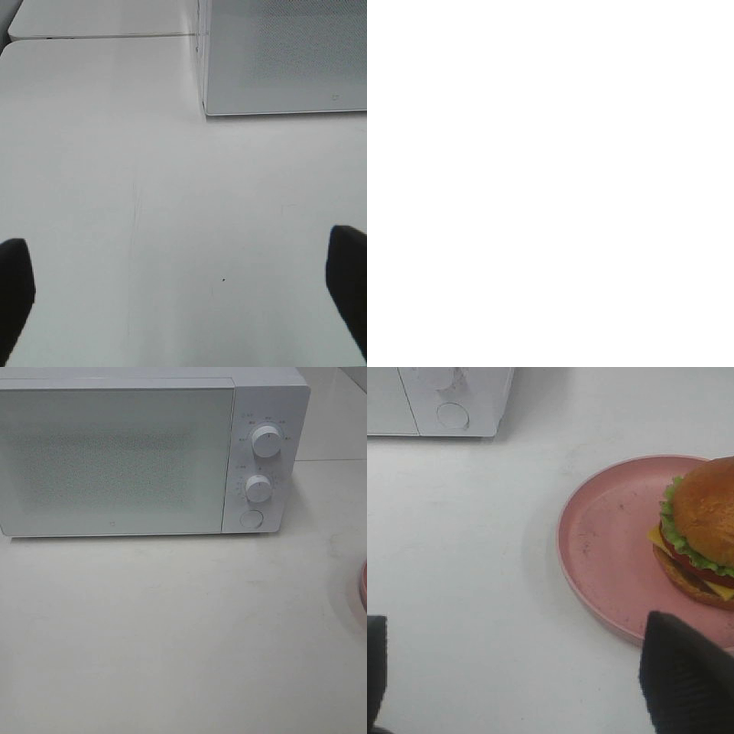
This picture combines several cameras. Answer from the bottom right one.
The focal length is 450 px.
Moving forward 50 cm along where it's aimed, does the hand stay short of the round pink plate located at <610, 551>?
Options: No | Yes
No
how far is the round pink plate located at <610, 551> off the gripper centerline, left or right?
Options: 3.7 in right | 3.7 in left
3.7 in right
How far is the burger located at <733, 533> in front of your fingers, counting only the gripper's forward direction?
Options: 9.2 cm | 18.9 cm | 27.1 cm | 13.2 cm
18.9 cm
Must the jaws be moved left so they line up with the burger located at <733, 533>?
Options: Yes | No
No
